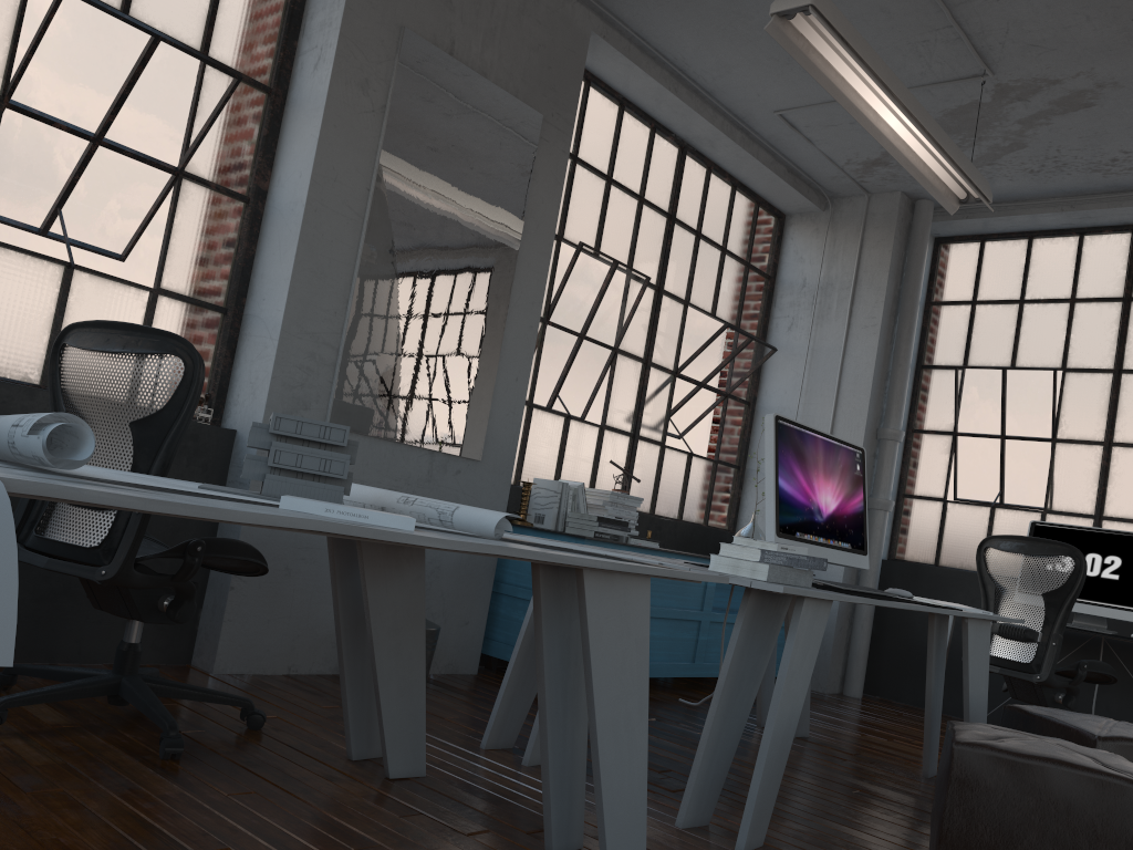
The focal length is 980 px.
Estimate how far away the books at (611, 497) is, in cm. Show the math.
Endpoints: (585, 495), (643, 500)
Physical size ~ 31.0 cm
Size in pixels = sqrt((643 - 585)**2 + (500 - 495)**2) = 58 px
Depth = focal length * physical size / size in pixels = 980 * 31.0 / 58 = 523.8 cm
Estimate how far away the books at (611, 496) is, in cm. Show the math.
Endpoints: (585, 493), (643, 501)
Physical size ~ 31.0 cm
Size in pixels = sqrt((643 - 585)**2 + (501 - 493)**2) = 59 px
Depth = focal length * physical size / size in pixels = 980 * 31.0 / 59 = 514.9 cm
